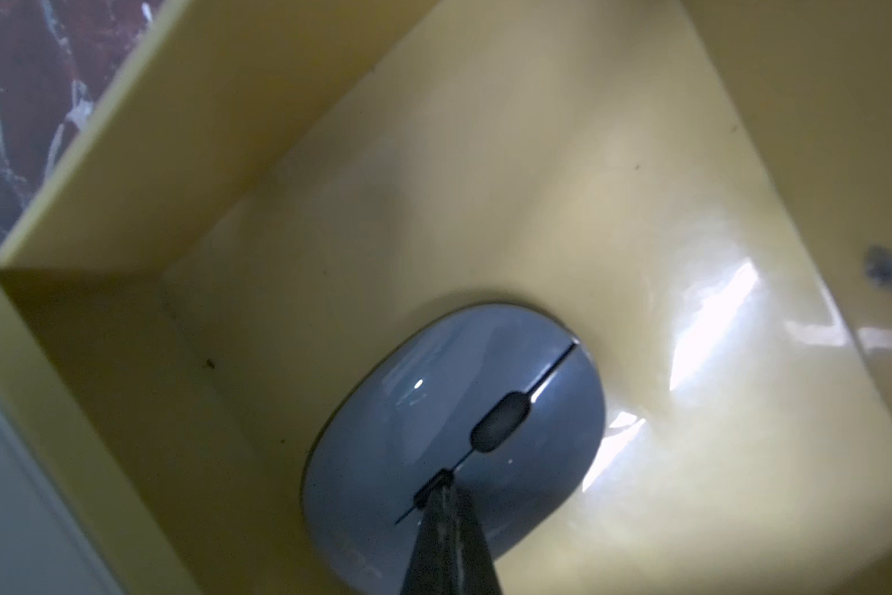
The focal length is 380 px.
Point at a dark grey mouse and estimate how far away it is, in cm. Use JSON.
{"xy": [481, 401], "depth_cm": 11.0}
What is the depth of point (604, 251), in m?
0.107
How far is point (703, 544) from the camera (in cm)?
11.9
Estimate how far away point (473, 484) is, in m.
0.113
